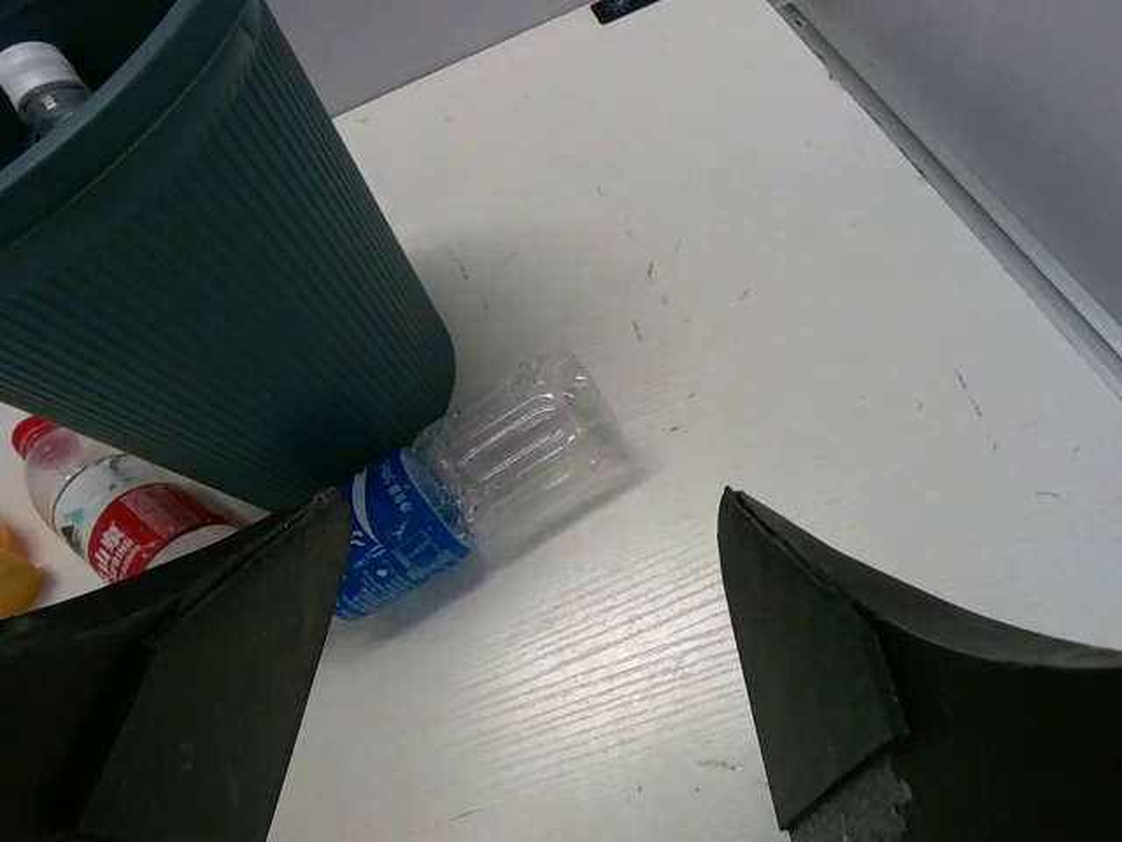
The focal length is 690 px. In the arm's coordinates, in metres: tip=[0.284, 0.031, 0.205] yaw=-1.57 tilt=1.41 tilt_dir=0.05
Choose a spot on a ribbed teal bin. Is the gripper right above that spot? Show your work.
Ribbed teal bin: at (216, 307)
Spot straight below the gripper: (669, 671)
Error right in the image ≈ -0.131 m
Error up in the image ≈ 0.101 m
Image right, in the arm's axes = (cos(yaw), sin(yaw)) = (cos(-1.57), sin(-1.57)) = (0.001, -1.000)
Image up, in the arm's axes = (-sin(yaw), cos(yaw)) = (1.000, 0.001)
Move = error right · image right + error up · image up = -0.131 · (0.001, -1.000) + 0.101 · (1.000, 0.001) = (0.101, 0.131) m
Target = tip + move = (0.284, 0.031) + (0.101, 0.131) = (0.385, 0.162) m
Distance to move = √(0.101² + 0.131²) = 0.165 m
Lined up (within 0.02 m)? 0.165 ≥ 0.02, so no
